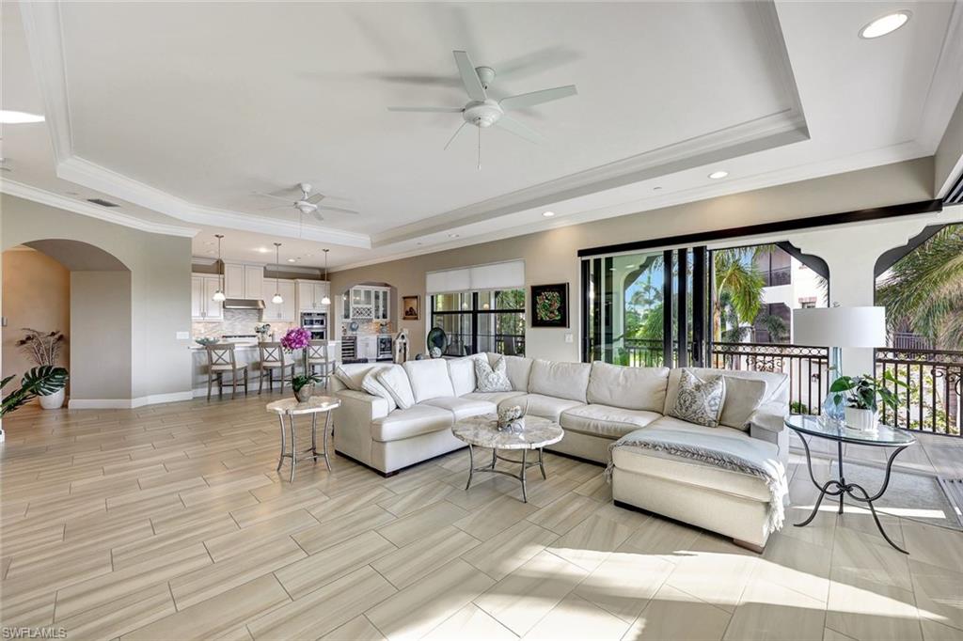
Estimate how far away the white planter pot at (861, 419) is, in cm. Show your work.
Opposite edges: (844, 419), (877, 419)
Physical size ~ 21.2 cm
Size in the image = 877 - 844 = 33 px
Focal length ~ 390 px
Distance = focal length * physical size / size in the image = 390 * 21.2 / 33 = 250.5 cm
